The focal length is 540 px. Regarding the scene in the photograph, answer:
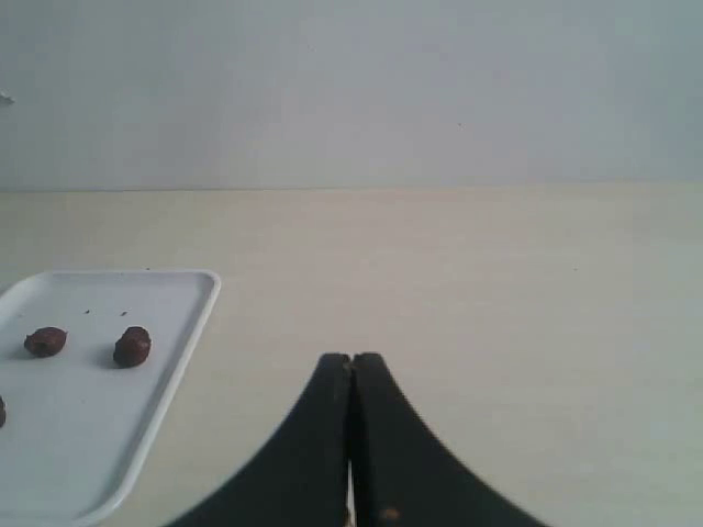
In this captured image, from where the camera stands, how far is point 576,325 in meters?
0.45

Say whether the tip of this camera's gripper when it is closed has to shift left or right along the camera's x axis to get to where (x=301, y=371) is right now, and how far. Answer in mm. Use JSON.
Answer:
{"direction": "left", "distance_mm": 36}

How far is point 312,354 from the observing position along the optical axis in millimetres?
422

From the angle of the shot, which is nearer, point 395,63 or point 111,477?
point 111,477

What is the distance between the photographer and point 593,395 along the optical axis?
378 millimetres

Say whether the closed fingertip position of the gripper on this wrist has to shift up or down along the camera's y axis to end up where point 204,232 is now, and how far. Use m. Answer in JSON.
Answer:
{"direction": "up", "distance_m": 0.043}

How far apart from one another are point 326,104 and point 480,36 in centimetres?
18.7

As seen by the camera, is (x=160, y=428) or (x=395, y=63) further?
(x=395, y=63)

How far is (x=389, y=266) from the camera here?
1.742 feet

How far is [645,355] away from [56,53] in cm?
67.6

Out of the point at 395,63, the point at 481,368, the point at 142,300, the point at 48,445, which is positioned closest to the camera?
the point at 48,445

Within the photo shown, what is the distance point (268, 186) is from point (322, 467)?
2.119 feet

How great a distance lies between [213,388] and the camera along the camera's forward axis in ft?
1.29

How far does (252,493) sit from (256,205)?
611 millimetres

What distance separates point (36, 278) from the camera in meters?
0.52

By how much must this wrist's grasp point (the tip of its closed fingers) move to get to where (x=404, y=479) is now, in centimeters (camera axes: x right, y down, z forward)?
(0.8, -0.1, -4.9)

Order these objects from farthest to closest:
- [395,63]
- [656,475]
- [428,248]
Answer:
1. [395,63]
2. [428,248]
3. [656,475]

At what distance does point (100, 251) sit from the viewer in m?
0.57

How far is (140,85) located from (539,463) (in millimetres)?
577

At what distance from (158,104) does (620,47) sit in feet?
1.74

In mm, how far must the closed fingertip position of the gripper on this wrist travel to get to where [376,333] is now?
324

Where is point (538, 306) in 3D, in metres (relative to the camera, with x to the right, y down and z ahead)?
(0.163, 0.056, 0.468)

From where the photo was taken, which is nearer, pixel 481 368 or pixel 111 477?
pixel 111 477

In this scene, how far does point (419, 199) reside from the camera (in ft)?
2.18

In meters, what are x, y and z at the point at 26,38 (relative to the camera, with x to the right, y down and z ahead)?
(-0.371, -0.233, 0.627)

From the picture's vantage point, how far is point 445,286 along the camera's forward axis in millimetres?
498

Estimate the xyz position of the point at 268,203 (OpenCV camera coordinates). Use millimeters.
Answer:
(-100, -48, 666)
